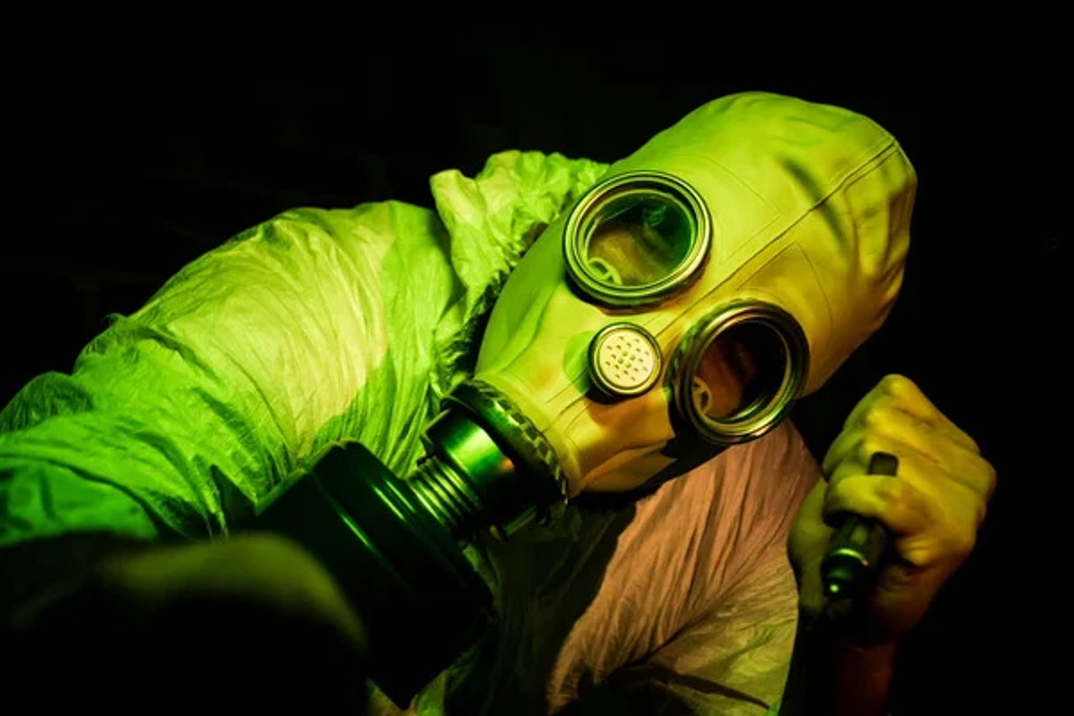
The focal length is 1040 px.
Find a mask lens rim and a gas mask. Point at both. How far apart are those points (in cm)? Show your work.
Mask lens rim: pixel (625, 190), depth: about 54.3 cm
Gas mask: pixel (625, 357), depth: about 49.8 cm
Gap across the image: about 8.7 cm
Depth gap = 54.3 - 49.8 = 4.5 cm
Distance = sqrt(gap across the image^2 + depth gap^2) = sqrt(8.7^2 + 4.5^2) = 9.8 cm
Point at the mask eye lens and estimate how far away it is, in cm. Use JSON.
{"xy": [638, 240], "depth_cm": 55.5}
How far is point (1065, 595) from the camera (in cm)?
71.4
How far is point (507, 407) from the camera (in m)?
0.484
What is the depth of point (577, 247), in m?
0.530
